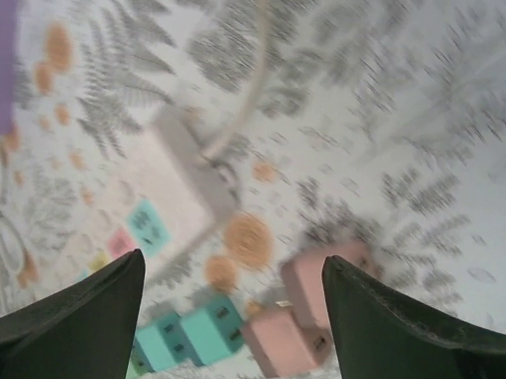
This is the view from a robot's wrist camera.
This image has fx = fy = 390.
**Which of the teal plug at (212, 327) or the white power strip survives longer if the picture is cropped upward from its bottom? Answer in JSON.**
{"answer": "the white power strip"}

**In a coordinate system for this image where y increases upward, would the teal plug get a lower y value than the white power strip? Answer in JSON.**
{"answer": "yes"}

